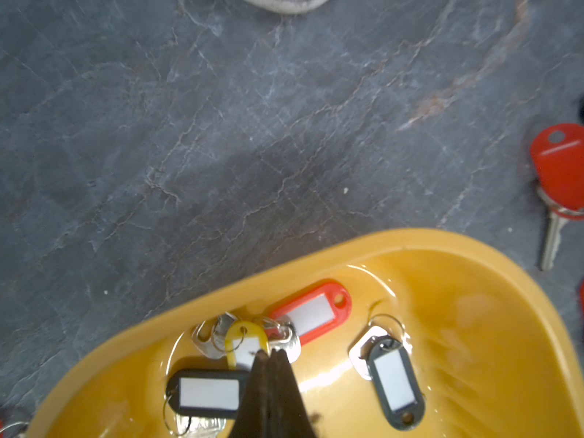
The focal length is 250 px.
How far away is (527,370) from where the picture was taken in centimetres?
9.1

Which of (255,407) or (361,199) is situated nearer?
(255,407)

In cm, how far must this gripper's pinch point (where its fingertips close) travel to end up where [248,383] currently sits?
2.2

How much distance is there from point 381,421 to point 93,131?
210mm

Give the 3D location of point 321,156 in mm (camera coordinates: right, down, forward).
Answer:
(15, -32, 135)

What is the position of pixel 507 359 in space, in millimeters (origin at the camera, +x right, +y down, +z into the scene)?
(78, 48, 96)

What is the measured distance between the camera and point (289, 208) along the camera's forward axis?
133 millimetres

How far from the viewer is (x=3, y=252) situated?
0.111m

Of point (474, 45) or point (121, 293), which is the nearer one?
point (121, 293)

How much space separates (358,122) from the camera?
0.138 meters

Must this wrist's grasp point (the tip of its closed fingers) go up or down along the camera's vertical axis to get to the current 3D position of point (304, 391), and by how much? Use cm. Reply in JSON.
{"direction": "down", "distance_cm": 3.5}

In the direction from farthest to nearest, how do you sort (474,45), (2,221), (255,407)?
(474,45)
(2,221)
(255,407)

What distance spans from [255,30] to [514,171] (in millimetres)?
163

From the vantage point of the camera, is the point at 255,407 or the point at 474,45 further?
the point at 474,45

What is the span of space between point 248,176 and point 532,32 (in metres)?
0.180

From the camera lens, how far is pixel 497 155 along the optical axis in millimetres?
151

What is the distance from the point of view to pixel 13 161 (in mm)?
112

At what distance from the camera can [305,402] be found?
131mm

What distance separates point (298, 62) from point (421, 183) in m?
0.092

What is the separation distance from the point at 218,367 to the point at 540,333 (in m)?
0.126

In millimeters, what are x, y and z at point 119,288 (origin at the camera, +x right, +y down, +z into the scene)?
(-90, 34, 119)

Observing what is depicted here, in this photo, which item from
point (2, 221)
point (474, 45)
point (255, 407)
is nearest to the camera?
point (255, 407)

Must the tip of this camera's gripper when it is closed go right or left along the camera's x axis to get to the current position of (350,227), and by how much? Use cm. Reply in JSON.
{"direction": "right", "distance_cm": 4.0}

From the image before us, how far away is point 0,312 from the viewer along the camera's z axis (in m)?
0.110

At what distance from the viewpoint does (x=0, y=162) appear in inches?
4.35

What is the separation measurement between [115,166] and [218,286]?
7.9cm

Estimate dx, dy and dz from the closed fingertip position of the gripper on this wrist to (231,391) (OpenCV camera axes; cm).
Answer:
(-2.1, 2.8, 2.3)
